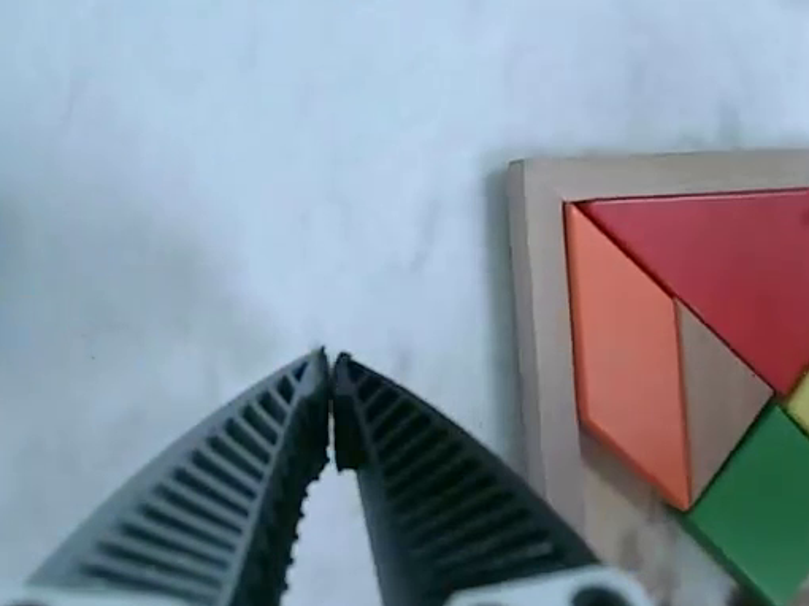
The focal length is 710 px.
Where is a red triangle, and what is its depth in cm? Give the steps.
Location: (771, 267)
Endpoints: (732, 195), (741, 358)
Span in the image = √((741 − 732)² + (358 − 195)²) = 163 px
Actual span ≈ 3.7 cm
Depth = focal length × actual span ÷ span in the image = 710 × 3.7 ÷ 163 = 16.1 cm
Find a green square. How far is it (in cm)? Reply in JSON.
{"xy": [774, 510], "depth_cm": 16.3}
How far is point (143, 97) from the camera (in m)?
0.145
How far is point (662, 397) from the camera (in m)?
0.159
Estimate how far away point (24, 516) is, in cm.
13.8
